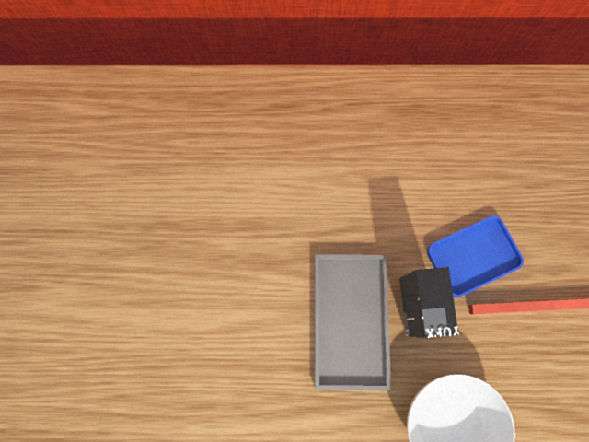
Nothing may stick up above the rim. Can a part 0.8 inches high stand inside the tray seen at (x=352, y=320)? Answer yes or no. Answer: no
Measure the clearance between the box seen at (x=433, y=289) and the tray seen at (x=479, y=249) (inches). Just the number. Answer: 0.5
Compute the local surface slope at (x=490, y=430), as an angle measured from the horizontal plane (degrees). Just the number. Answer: 54
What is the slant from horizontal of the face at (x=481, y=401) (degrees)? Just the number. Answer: 53
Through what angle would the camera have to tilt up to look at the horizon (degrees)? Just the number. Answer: 78
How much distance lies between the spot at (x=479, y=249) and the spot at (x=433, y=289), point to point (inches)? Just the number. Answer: 6.0
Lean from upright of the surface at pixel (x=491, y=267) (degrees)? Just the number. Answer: 90
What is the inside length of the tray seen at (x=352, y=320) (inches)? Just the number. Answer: 6.7
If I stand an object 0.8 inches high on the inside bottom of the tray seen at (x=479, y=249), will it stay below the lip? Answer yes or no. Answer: no
